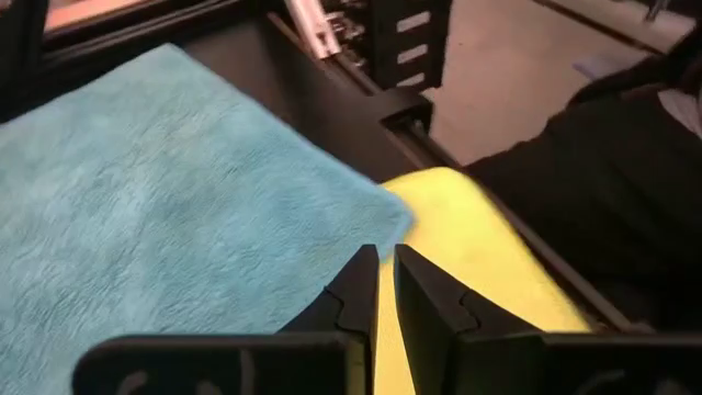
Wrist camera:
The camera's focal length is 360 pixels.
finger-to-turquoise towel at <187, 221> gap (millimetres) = 132
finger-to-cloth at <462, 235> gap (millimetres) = 75
